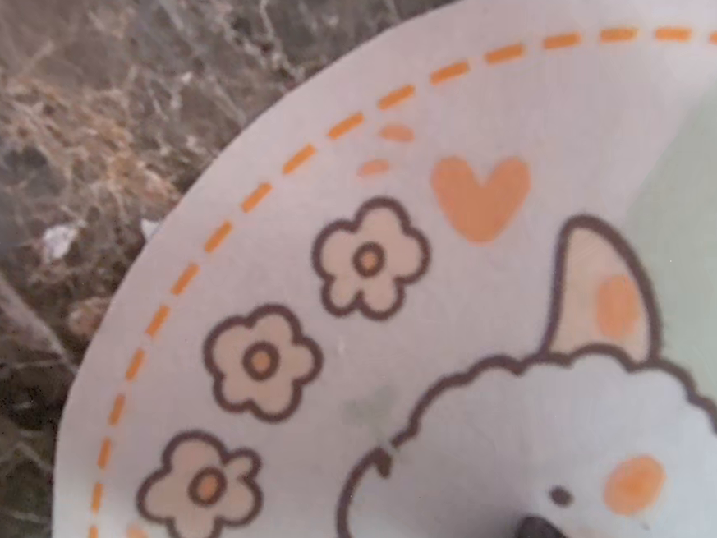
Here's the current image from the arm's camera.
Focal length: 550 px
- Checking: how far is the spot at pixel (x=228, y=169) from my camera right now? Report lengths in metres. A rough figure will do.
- 0.08m.
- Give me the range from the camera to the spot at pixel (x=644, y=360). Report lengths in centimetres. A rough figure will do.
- 10cm.
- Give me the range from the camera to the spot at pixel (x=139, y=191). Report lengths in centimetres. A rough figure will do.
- 7cm.
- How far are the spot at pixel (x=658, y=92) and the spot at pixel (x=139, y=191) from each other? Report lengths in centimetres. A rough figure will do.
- 7cm.
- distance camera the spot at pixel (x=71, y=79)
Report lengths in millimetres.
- 69mm.
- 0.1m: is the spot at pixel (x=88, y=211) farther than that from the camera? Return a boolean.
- False
